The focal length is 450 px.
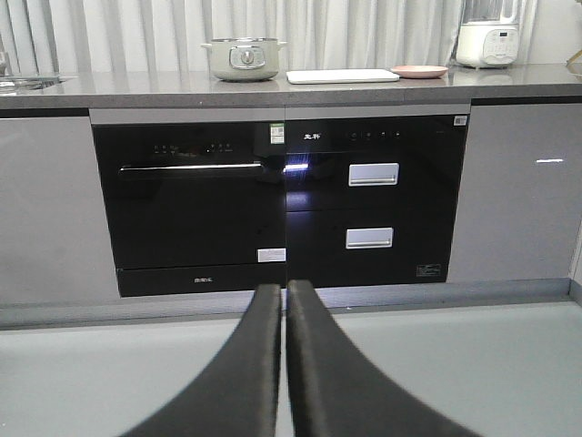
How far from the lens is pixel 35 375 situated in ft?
4.588

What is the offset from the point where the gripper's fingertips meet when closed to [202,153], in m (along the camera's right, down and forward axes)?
(-0.248, -0.173, 1.302)

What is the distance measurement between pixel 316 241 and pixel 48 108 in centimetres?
94.1

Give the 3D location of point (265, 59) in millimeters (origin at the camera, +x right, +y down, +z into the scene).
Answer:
(-49, -471, 1529)

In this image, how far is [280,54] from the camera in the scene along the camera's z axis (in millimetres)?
1920

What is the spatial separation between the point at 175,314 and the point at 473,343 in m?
1.051

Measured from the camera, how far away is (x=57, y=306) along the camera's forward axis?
159.8 cm

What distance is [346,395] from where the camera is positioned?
0.068 m

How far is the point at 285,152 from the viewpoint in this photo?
56.76 inches

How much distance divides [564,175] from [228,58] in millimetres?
1194

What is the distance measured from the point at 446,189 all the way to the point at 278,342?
1542mm

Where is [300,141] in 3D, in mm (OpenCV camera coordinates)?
(64, -182, 1432)

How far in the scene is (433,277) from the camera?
1.664 m

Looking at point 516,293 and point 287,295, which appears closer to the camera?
point 287,295

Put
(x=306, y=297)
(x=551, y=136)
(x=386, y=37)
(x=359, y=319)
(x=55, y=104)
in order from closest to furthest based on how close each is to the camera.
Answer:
(x=306, y=297) < (x=55, y=104) < (x=551, y=136) < (x=359, y=319) < (x=386, y=37)

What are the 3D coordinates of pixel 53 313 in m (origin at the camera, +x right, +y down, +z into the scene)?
(-0.806, 0.408, 1.609)

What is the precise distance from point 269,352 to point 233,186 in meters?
1.395

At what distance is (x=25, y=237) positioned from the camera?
148.3cm

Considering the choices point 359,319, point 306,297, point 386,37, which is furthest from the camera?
point 386,37

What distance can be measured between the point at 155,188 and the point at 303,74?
687 mm

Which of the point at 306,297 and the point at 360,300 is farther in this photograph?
the point at 360,300

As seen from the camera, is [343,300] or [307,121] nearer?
[307,121]

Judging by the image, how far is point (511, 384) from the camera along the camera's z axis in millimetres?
1381

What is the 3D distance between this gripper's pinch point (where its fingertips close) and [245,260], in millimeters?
1477

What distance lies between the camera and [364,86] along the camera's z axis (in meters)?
1.424

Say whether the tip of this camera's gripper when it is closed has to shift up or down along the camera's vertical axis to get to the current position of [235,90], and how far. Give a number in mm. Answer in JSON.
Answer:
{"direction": "up", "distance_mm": 360}

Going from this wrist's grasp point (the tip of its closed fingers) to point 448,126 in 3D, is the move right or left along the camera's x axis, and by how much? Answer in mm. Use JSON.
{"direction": "right", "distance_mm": 536}
